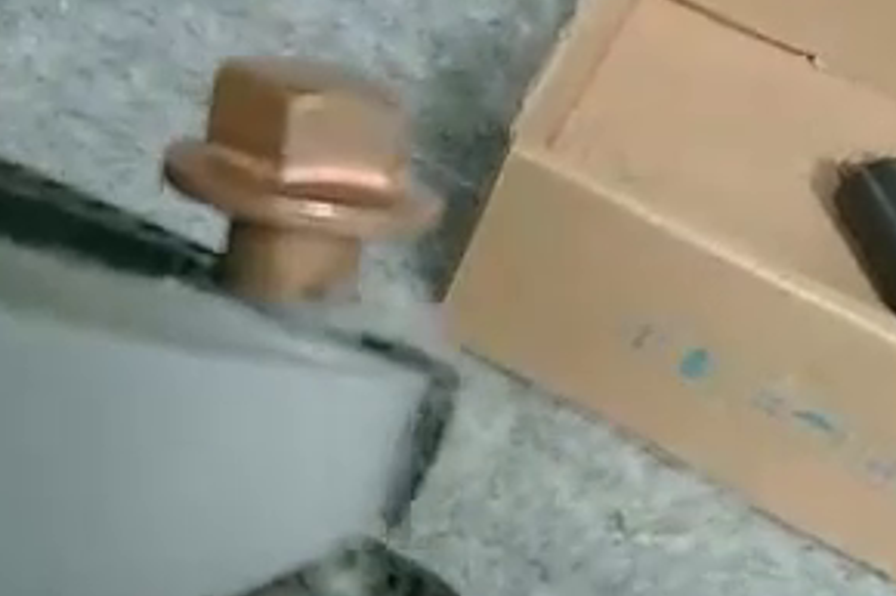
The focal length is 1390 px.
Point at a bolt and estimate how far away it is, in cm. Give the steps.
Pixel: (301, 155)
Opposite edges: (238, 61), (357, 274)
Apparent size = √((357 - 238)² + (274 - 61)²) = 244 px
Real size ≈ 1.9 cm
Distance from the camera = focal length × real size / apparent size = 1390 × 1.9 / 244 = 10.8 cm
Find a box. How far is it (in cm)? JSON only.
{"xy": [795, 10], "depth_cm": 35.5}
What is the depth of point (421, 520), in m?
0.243
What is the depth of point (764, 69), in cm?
35.8
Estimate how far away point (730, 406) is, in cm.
25.2
